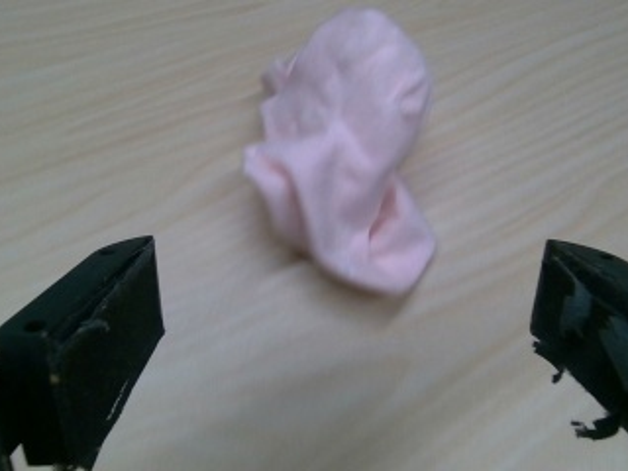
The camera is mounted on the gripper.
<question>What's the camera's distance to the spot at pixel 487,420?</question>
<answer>162 millimetres.</answer>
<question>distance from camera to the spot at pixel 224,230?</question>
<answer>206 millimetres.</answer>
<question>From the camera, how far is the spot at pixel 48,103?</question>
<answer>246 millimetres.</answer>
